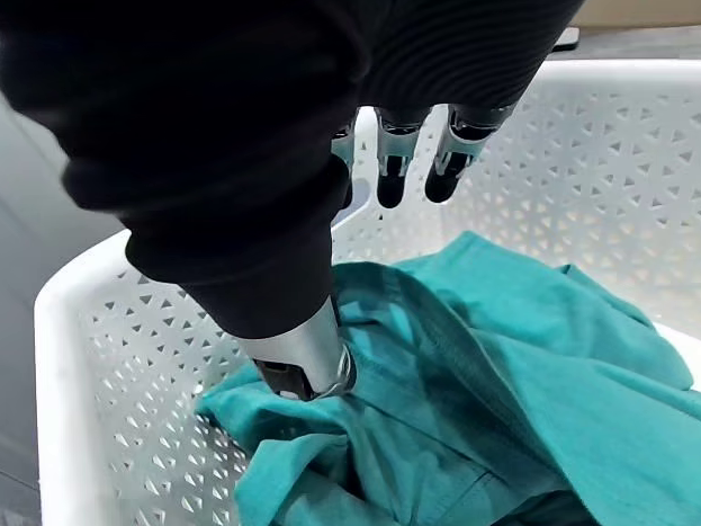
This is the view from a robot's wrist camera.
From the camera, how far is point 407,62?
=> 71 mm
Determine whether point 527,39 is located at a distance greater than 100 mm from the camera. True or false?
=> False
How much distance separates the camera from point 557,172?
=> 217 mm
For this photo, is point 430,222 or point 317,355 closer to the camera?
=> Point 317,355
